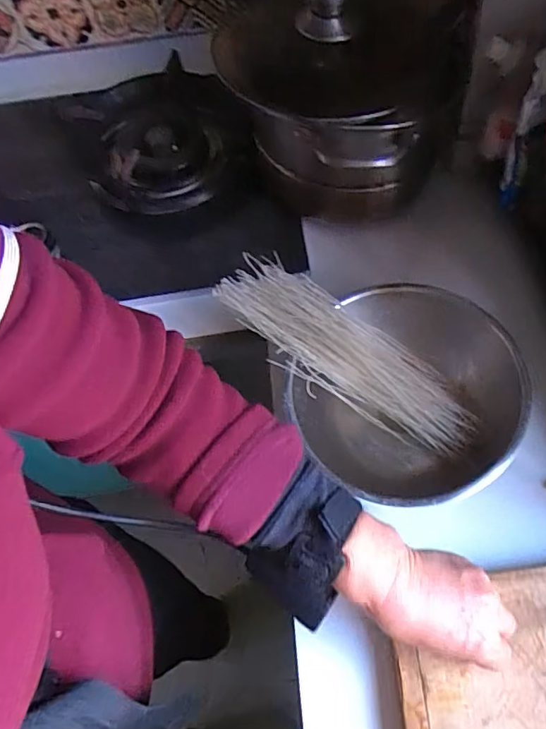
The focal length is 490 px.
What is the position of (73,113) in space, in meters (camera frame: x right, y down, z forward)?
(-0.266, -0.343, 0.703)

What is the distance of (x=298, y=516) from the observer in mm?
323

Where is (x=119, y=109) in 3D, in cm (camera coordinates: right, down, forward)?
(-21.2, -36.5, 72.6)

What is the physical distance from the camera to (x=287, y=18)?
0.611m

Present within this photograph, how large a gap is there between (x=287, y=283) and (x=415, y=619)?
300 mm

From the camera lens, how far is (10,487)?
21.4 centimetres

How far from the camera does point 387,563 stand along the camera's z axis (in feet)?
1.072

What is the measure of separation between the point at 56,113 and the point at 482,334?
66.3cm

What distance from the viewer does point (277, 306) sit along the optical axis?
1.534 ft

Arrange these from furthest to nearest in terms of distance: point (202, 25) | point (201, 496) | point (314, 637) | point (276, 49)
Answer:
point (202, 25) > point (276, 49) > point (314, 637) > point (201, 496)

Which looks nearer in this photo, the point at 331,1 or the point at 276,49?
the point at 331,1

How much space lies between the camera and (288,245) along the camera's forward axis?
67.3cm

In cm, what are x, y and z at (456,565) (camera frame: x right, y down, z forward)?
(13.3, 14.4, 34.3)

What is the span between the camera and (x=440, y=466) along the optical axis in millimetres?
458

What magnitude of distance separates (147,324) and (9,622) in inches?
6.55

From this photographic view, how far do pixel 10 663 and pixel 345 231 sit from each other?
0.546 m

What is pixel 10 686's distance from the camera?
205 mm

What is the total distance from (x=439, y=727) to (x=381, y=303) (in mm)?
367

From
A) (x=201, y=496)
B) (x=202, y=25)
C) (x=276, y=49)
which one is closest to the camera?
(x=201, y=496)

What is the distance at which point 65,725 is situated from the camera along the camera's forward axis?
0.266m

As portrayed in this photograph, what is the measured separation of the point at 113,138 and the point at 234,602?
99.1 cm

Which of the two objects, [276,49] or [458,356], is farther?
[276,49]

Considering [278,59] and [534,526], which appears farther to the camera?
[278,59]
